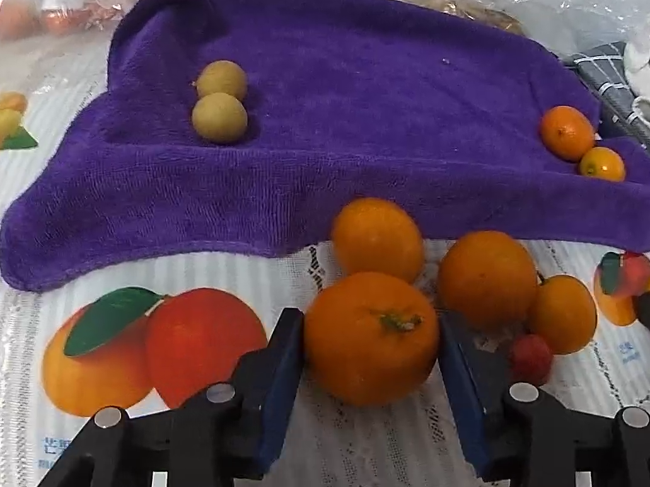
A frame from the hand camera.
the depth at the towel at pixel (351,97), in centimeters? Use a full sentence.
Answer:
The distance from the camera to the towel at pixel (351,97) is 22 cm.
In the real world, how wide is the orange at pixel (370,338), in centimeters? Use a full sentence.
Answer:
Measured across, the orange at pixel (370,338) comes to 4 cm.
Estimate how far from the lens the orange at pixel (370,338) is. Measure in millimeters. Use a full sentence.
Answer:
Seen from the camera, the orange at pixel (370,338) lies at a depth of 98 mm.
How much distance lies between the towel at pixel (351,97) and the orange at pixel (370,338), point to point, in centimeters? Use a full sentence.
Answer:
From the towel at pixel (351,97) to the orange at pixel (370,338) it is 16 cm.
